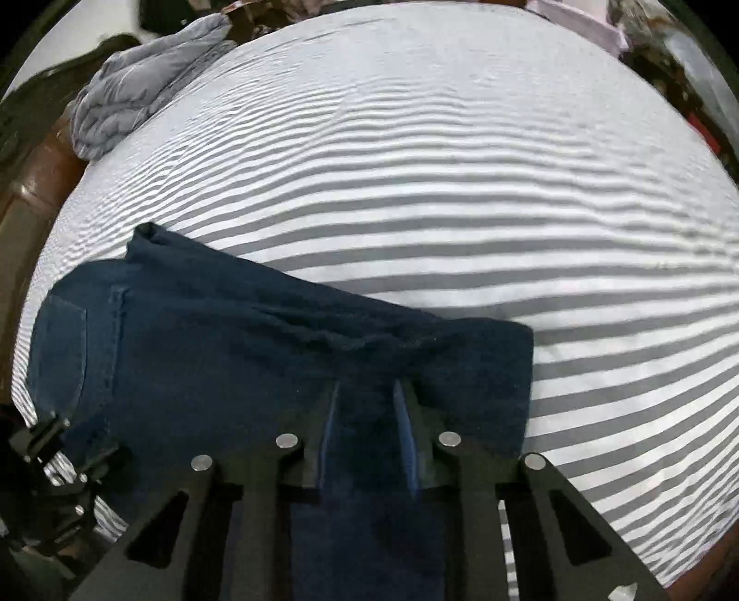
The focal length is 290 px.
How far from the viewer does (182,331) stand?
0.144 meters

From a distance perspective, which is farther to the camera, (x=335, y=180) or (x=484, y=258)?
(x=335, y=180)

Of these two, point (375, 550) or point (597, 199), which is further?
point (597, 199)

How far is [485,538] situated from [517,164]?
7.27 inches

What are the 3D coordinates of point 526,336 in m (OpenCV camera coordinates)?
(0.066, 0.010, 0.106)

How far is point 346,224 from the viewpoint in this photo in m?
0.148

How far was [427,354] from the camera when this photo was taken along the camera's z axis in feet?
0.370

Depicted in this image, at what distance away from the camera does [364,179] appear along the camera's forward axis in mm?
158

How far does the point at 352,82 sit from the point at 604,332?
1.001 ft

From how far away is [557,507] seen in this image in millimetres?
48

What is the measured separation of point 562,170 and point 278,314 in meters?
0.192

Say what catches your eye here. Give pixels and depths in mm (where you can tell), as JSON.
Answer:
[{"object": "grey duvet", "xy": [139, 79]}, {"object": "jeans", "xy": [208, 347], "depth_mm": 136}]

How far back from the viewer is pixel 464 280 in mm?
123

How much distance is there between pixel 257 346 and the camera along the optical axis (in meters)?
0.130

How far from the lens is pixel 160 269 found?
165mm

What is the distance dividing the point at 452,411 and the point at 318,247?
104mm

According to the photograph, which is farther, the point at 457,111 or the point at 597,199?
the point at 457,111

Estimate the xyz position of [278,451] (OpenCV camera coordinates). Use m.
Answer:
(-0.025, 0.038, 0.069)
